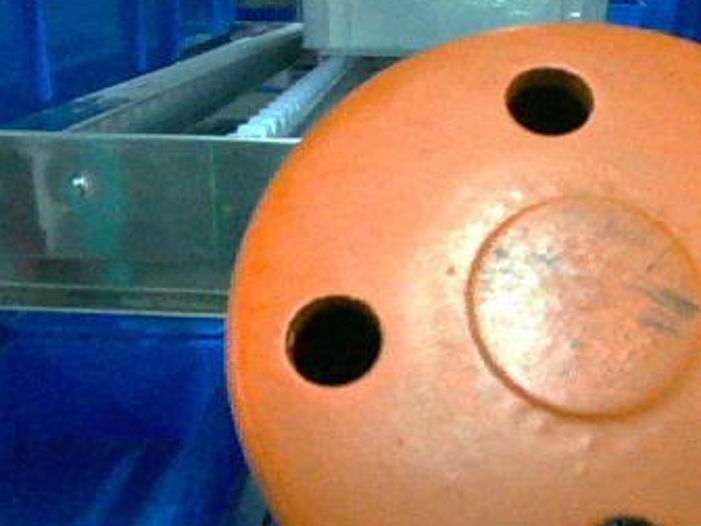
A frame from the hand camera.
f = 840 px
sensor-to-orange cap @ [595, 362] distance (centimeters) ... 7
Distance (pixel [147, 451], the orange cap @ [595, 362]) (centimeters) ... 114
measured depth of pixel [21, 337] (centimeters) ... 112
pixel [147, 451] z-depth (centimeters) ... 114
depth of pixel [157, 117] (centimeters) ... 59
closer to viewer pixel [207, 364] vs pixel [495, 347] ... pixel [495, 347]
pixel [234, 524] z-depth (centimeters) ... 97
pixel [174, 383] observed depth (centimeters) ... 114
